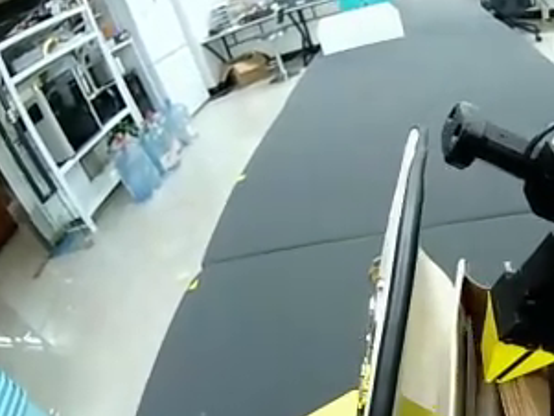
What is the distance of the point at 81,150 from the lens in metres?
3.375

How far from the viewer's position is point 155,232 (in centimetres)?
270.7

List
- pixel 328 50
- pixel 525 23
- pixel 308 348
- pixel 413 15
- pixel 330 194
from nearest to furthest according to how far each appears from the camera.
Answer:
pixel 308 348
pixel 330 194
pixel 328 50
pixel 413 15
pixel 525 23

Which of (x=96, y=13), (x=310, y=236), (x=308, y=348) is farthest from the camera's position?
(x=96, y=13)

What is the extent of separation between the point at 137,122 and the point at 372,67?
3628mm

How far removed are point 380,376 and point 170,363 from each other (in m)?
0.418

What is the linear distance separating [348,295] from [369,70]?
82.0 centimetres

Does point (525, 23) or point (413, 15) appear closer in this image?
point (413, 15)

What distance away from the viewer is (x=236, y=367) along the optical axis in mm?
390

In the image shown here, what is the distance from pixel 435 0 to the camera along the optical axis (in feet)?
6.194

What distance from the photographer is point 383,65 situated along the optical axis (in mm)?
1045

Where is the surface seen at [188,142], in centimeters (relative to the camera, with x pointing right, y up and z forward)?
(-96.5, 70.4, 409.1)

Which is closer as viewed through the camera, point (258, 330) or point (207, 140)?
point (258, 330)

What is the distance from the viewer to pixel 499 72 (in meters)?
0.750

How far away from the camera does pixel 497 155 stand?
8.9cm

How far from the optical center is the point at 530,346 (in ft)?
0.420

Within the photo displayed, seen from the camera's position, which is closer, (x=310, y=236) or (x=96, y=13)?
(x=310, y=236)

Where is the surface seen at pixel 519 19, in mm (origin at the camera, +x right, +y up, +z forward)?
(2752, 2453, 3692)

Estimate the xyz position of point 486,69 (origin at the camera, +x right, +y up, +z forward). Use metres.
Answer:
(0.475, 0.350, 0.792)

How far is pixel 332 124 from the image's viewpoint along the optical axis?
80.1 centimetres

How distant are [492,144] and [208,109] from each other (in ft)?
17.113

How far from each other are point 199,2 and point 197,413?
5.988m

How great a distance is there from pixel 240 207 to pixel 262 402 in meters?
0.373
